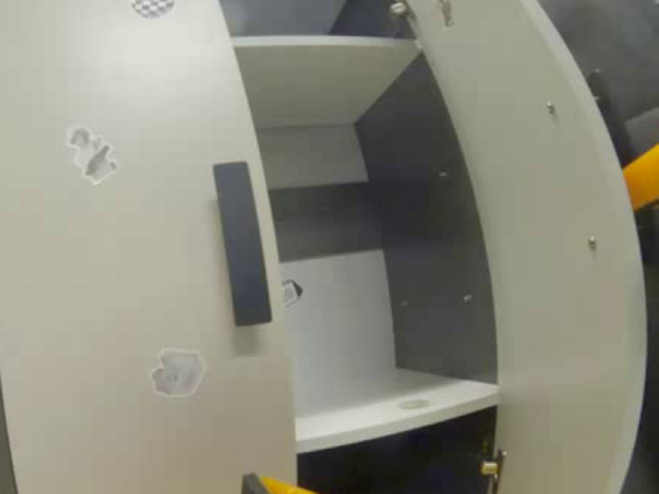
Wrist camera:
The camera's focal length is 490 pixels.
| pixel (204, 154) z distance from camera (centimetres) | 42.2 |
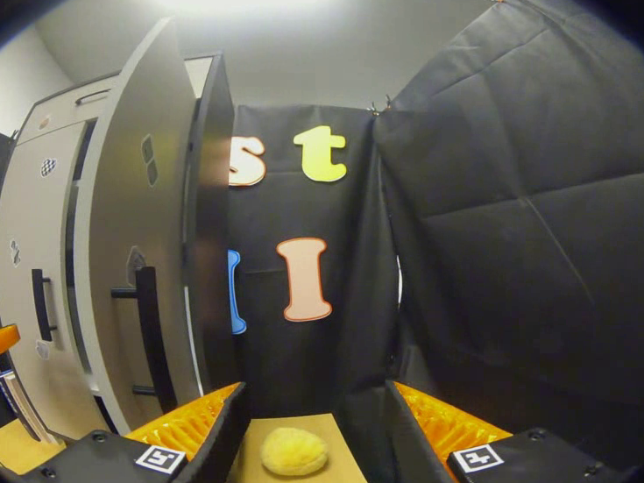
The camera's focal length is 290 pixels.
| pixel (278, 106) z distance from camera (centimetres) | 114.3 |
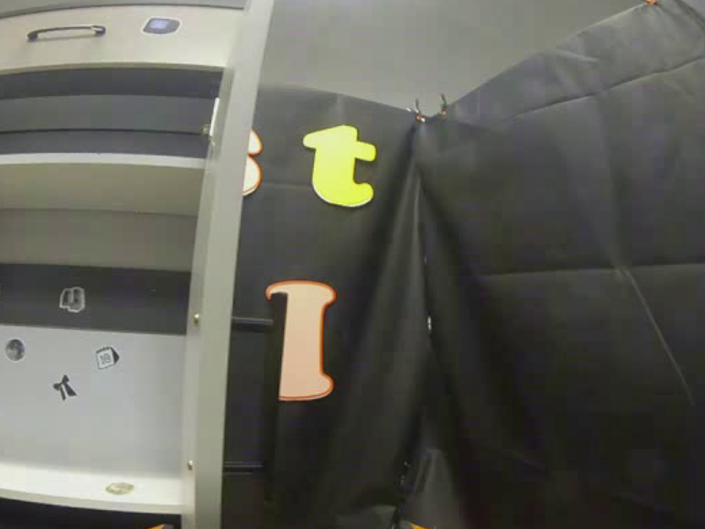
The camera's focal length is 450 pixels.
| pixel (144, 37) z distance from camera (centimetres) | 45.3 |
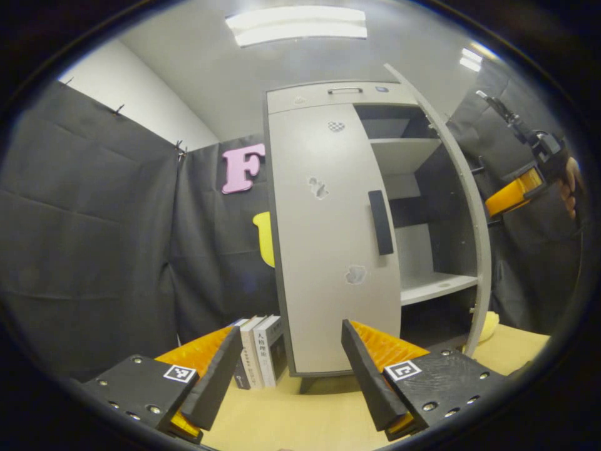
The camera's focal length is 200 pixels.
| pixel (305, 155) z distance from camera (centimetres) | 47.8 |
